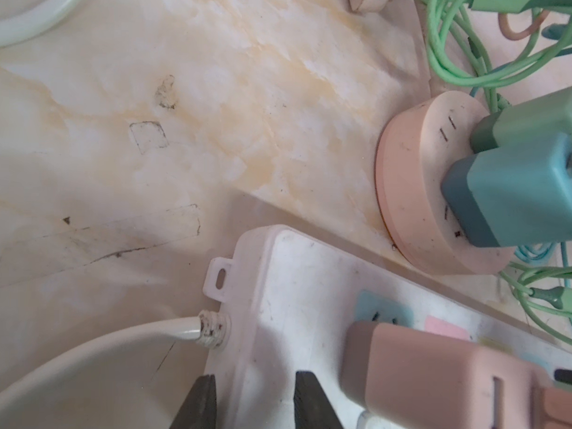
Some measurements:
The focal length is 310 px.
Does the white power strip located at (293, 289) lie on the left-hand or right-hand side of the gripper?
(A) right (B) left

(A) right

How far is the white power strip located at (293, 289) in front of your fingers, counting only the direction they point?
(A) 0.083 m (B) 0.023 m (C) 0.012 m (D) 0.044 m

(B) 0.023 m

